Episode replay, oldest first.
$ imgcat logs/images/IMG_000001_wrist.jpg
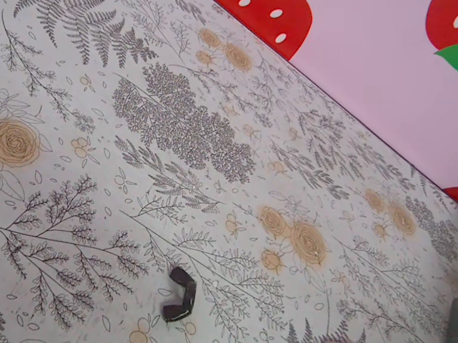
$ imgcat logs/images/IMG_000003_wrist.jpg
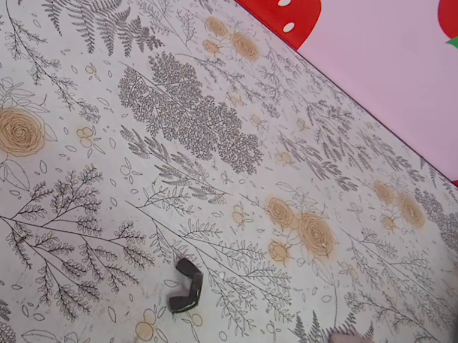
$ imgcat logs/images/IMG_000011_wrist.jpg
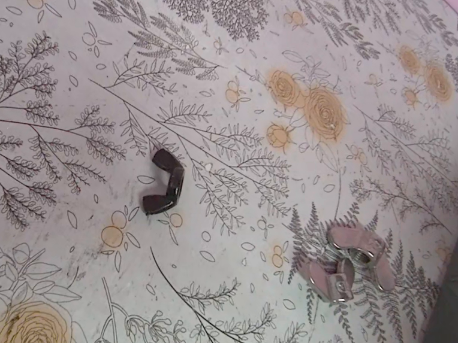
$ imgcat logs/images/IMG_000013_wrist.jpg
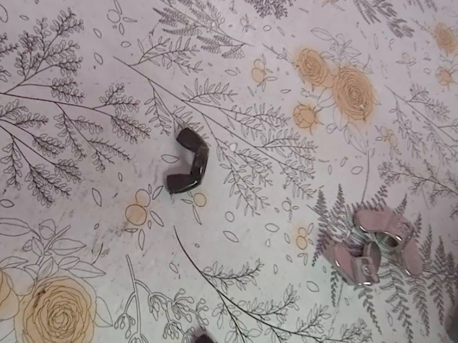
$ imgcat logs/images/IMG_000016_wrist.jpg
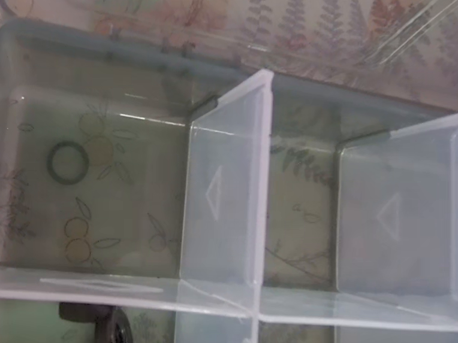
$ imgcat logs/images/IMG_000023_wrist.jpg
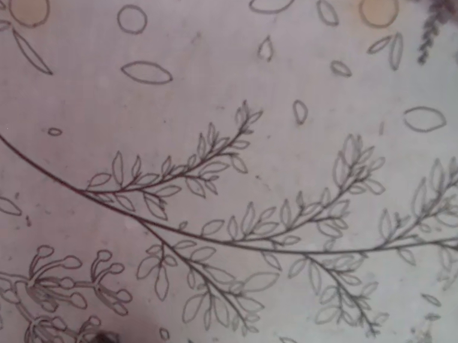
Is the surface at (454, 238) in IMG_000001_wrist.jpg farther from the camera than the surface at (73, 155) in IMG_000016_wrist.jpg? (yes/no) yes
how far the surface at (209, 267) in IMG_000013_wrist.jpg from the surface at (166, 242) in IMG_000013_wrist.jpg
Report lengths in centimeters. 3.1
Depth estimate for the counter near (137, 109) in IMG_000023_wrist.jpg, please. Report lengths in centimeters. 9.0
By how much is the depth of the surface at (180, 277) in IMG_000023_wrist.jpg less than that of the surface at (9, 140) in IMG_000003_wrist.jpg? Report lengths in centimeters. 16.2
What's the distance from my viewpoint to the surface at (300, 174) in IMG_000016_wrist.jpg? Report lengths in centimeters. 19.1
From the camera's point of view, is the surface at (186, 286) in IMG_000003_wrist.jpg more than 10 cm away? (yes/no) yes
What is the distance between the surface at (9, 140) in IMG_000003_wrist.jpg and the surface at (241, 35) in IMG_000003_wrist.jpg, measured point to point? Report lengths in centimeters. 32.2
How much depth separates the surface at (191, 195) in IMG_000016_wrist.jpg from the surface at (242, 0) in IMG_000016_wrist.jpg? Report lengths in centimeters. 3.3
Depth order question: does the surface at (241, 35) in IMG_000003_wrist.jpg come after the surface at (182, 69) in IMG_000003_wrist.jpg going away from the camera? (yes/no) yes
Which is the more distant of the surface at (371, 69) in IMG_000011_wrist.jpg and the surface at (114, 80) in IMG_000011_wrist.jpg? surface at (371, 69) in IMG_000011_wrist.jpg
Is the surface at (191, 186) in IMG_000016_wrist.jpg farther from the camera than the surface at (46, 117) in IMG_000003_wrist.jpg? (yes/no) no
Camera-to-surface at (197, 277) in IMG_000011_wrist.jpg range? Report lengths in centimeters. 24.5
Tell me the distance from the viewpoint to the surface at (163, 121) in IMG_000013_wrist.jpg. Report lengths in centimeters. 24.3
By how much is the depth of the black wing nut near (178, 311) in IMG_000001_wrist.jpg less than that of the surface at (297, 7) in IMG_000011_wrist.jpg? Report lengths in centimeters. 8.2
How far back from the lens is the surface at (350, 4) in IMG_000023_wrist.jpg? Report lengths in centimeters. 10.1
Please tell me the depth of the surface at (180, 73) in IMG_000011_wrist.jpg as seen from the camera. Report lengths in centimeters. 27.2
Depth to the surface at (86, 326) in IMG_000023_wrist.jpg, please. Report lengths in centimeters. 9.3
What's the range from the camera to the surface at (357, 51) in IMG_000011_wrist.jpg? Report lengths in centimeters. 39.5
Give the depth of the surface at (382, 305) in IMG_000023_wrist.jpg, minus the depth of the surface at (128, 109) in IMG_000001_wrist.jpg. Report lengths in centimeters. -24.1
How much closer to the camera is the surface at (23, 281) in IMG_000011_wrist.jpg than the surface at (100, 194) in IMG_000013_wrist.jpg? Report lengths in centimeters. 2.8
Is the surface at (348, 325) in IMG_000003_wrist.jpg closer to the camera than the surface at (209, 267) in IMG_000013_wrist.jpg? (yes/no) no
